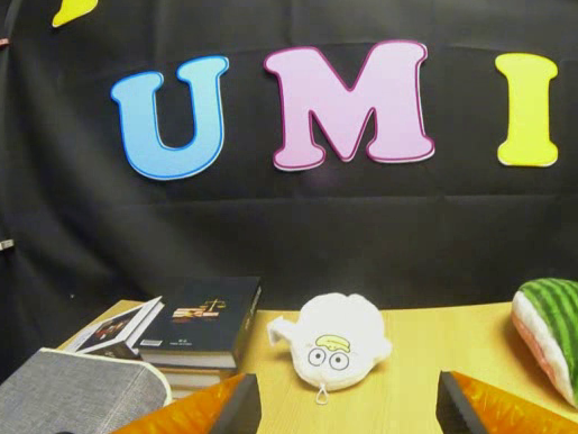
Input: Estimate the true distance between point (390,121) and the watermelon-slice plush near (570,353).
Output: They're about 61.2 centimetres apart.
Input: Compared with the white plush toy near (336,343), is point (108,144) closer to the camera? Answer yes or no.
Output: no
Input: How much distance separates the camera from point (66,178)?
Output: Roughly 91.5 centimetres.
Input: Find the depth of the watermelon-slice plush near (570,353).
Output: Its depth is about 32.0 centimetres.
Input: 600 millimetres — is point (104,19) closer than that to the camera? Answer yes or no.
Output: no
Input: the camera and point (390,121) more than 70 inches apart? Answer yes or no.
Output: no
